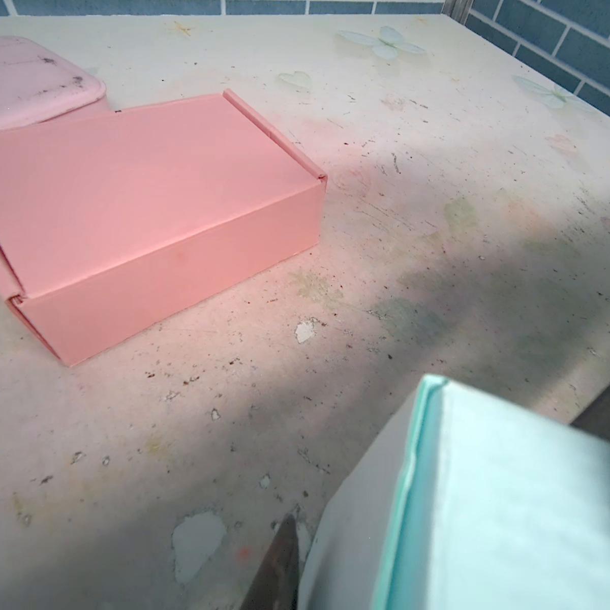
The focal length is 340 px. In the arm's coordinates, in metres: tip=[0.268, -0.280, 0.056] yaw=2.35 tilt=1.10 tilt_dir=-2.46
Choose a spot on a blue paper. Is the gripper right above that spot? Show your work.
Blue paper: pixel (517, 502)
Spot straight below the gripper: (304, 552)
Gap right in the picture ≈ 0.024 m
Gap up in the picture ≈ -0.001 m
Picture right, in the arm's axes = (cos(yaw), sin(yaw)) = (cos(2.35), sin(2.35)) = (-0.703, 0.711)
Picture up, in the arm's axes = (-sin(yaw), cos(yaw)) = (-0.711, -0.703)
Move = gap right * picture right + gap up * picture up = 0.024 * (-0.703, 0.711) + (-0.001) * (-0.711, -0.703) = (-0.016, 0.018) m
Target = tip + move = (0.268, -0.280) + (-0.016, 0.018) = (0.252, -0.262) m
Distance to move = sqrt((-0.016)^2 + 0.018^2) = 0.024 m
Lined up (within 0.02 m)? 0.024 >= 0.02, so no
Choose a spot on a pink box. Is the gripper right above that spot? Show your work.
Pink box: pixel (143, 211)
Spot straight below the gripper: (304, 552)
Gap right in the picture ≈ -0.084 m
Gap up in the picture ≈ 0.120 m
Picture right, in the arm's axes = (cos(yaw), sin(yaw)) = (cos(2.35), sin(2.35)) = (-0.703, 0.711)
Picture up, in the arm's axes = (-sin(yaw), cos(yaw)) = (-0.711, -0.703)
Move = gap right * picture right + gap up * picture up = -0.084 * (-0.703, 0.711) + 0.120 * (-0.711, -0.703) = (-0.026, -0.144) m
Target = tip + move = (0.268, -0.280) + (-0.026, -0.144) = (0.242, -0.424) m
Distance to move = sqrt((-0.026)^2 + (-0.144)^2) = 0.146 m
Lined up (within 0.02 m)? 0.146 >= 0.02, so no
